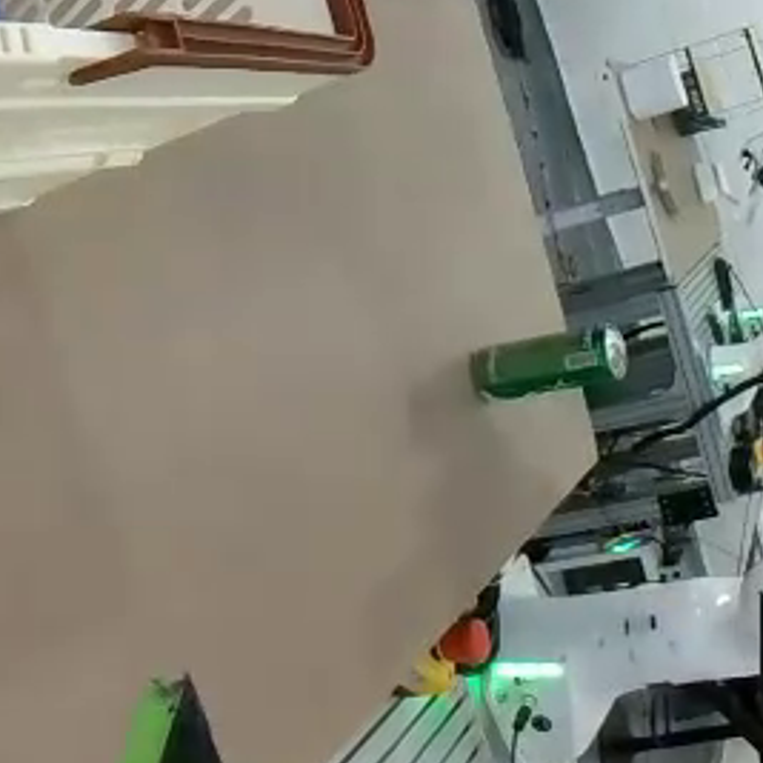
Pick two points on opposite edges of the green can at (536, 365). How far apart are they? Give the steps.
Real span ≈ 14.8 cm
Edge pixels: (472, 376), (625, 352)
Span in the image = √((625 − 472)² + (376 − 352)²) = 155 px
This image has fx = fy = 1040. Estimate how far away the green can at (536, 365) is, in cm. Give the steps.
Distance from the camera = focal length × real span ÷ span in the image = 1040 × 14.8 ÷ 155 = 99.3 cm
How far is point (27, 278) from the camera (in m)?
0.478
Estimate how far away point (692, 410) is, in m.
2.569
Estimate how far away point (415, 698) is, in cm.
96.5
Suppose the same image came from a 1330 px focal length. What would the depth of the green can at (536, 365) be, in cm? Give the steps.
Distance from the camera = focal length × real span ÷ span in the image = 1330 × 14.8 ÷ 155 = 127.0 cm
